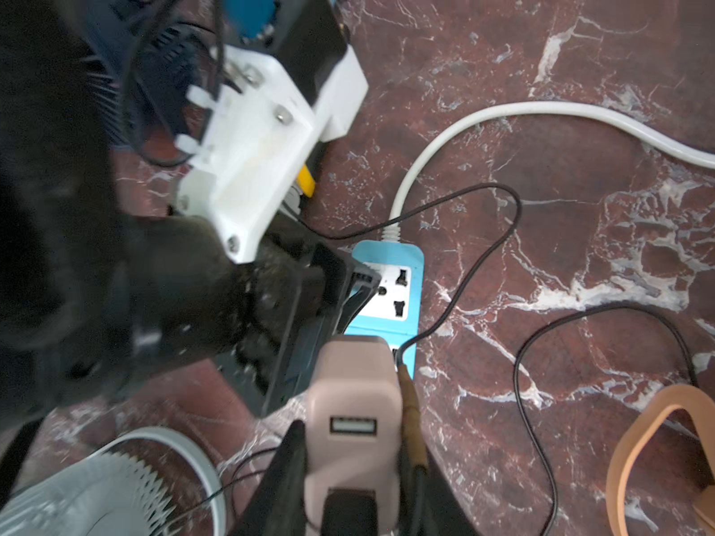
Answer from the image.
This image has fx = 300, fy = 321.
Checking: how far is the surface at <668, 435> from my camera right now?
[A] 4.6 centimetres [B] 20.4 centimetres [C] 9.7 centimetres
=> B
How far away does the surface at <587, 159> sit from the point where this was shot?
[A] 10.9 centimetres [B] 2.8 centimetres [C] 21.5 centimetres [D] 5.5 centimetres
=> C
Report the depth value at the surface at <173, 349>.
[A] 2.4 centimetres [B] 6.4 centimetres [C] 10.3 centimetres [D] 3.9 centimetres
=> C
